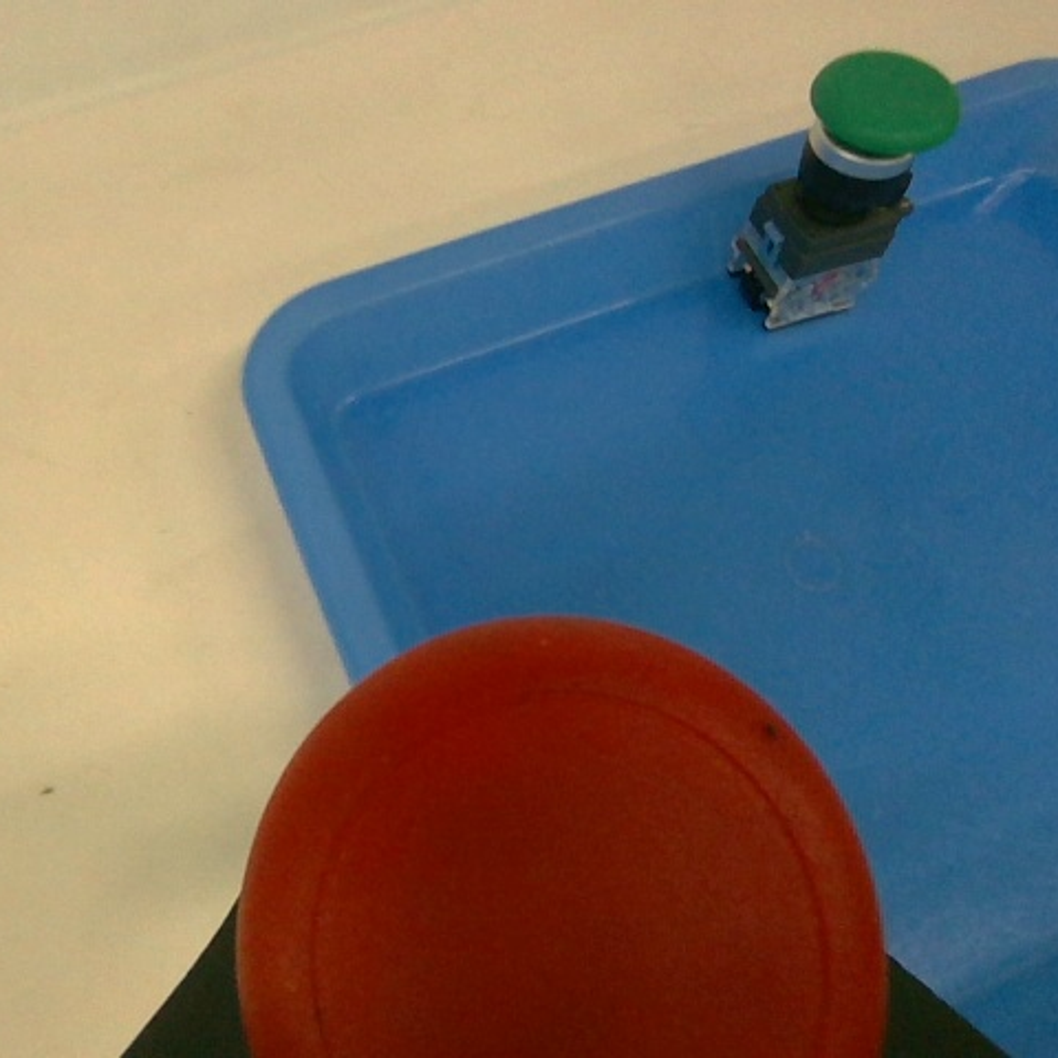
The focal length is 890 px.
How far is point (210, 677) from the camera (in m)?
0.24
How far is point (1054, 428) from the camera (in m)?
0.27
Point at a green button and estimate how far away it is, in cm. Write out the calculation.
Position in the image: (887, 104)
Opposite edges: (812, 103), (957, 103)
Size in the image = 957 - 812 = 145 px
True size ≈ 3.7 cm
Depth = focal length · true size / size in the image = 890 · 3.7 / 145 = 22.7 cm
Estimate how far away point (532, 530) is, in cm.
25.9
